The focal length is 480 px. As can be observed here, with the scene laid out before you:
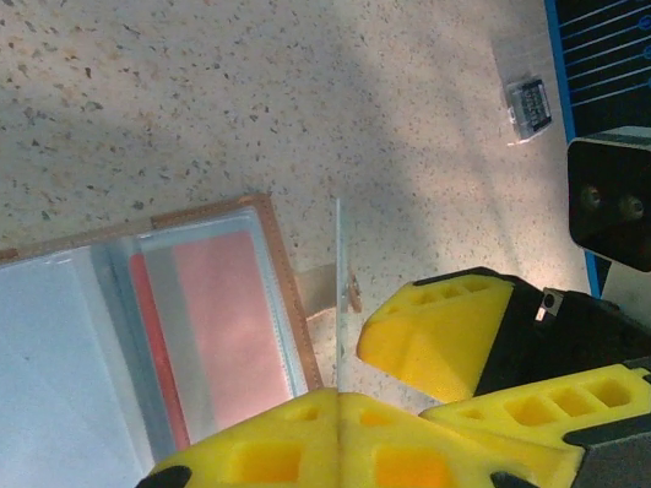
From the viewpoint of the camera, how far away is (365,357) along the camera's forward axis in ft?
0.577

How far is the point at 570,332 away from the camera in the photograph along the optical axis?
17.7 cm

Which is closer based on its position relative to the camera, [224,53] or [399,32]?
[224,53]

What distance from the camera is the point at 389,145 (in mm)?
293

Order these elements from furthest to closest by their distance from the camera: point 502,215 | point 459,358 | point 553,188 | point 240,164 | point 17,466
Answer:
point 553,188, point 502,215, point 240,164, point 459,358, point 17,466

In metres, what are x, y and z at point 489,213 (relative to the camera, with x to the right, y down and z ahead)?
(0.134, -0.024, 0.386)

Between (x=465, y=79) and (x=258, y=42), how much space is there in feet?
0.720

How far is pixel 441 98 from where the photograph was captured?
35.1 cm

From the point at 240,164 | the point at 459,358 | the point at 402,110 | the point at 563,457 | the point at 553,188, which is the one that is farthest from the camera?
the point at 553,188

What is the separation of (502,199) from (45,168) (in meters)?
0.352

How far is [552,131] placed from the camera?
1.753 feet

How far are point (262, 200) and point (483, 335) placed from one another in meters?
0.109

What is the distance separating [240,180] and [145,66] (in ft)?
0.188

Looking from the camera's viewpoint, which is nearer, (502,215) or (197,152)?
(197,152)

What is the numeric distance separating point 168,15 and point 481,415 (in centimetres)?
18.4

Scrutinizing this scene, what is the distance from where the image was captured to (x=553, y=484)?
0.107m

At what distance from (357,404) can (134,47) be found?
0.524 ft

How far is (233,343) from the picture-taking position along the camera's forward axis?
18.2 cm

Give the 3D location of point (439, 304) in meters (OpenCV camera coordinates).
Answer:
(0.043, 0.023, 0.179)

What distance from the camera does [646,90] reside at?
580mm

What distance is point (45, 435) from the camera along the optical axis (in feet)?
0.440

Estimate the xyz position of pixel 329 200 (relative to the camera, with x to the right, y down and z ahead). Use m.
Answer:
(0.002, -0.022, 0.247)
